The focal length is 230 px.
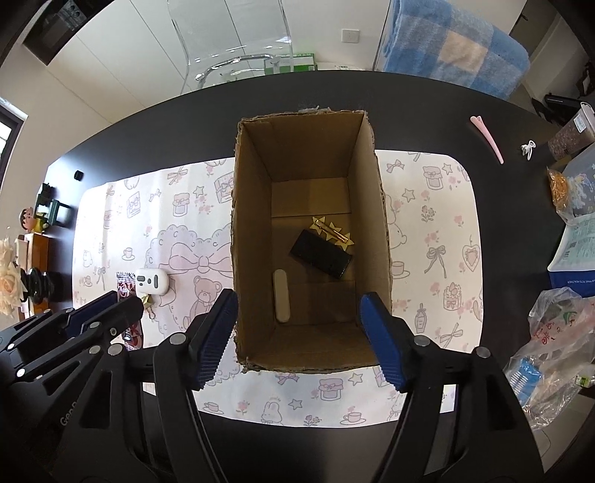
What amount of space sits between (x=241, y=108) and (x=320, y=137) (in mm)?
183

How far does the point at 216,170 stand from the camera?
0.920ft

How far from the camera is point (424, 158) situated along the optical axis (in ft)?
0.865

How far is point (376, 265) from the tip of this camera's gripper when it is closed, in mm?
74

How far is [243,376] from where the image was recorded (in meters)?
0.238

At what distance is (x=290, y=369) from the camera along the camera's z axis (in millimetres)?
137

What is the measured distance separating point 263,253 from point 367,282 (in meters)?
0.105

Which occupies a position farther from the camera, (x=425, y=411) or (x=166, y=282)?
(x=166, y=282)

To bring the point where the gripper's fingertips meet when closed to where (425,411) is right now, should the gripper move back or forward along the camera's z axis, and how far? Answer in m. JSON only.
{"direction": "back", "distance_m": 0.089}

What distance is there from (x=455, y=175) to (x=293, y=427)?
0.412 m

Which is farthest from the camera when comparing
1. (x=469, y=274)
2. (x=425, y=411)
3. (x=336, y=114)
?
(x=469, y=274)

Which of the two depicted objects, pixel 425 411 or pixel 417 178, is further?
pixel 417 178

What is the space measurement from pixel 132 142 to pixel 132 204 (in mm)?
133

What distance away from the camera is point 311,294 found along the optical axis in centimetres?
24.7

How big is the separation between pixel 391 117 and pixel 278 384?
39.8 centimetres

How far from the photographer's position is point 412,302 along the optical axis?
0.796 feet

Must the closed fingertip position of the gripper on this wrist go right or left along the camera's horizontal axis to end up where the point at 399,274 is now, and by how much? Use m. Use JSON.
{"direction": "right", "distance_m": 0.116}

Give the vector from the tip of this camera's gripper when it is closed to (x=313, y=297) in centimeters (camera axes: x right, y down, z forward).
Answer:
(1.3, 3.1, 11.8)

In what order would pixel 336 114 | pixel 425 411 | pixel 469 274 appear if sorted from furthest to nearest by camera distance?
pixel 469 274
pixel 336 114
pixel 425 411

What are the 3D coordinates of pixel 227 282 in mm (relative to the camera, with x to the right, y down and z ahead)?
(-89, 55, 261)

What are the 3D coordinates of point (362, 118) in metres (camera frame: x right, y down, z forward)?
(0.052, -0.101, 0.166)

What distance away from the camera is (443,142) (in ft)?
0.880

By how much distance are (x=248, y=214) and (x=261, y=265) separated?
55 mm

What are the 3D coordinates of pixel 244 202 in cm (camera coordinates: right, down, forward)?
(-4.4, -2.8, 17.3)

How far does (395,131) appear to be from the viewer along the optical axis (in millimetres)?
276

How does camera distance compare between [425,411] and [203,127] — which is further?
[203,127]

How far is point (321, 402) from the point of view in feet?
0.750
